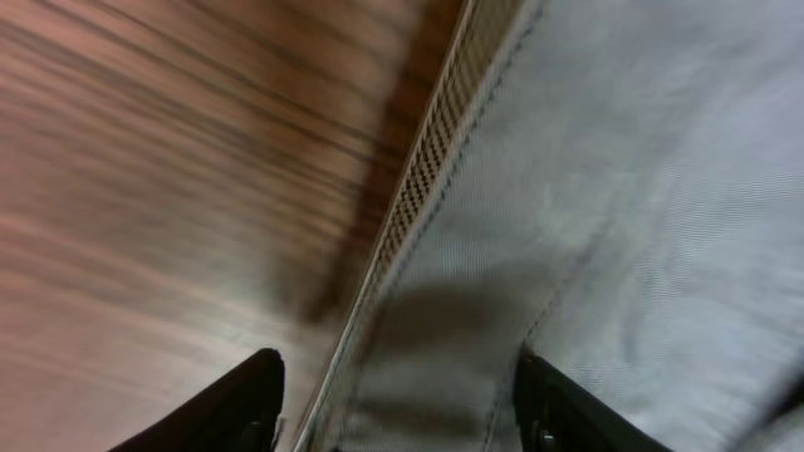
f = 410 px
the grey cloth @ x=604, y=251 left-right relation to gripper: Right
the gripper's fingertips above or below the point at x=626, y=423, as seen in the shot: Above
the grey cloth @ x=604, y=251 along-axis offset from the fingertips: 0.8 inches
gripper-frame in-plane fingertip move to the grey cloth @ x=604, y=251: Right: 2.1 inches, then up: 0.8 inches
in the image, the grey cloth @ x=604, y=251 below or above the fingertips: Above
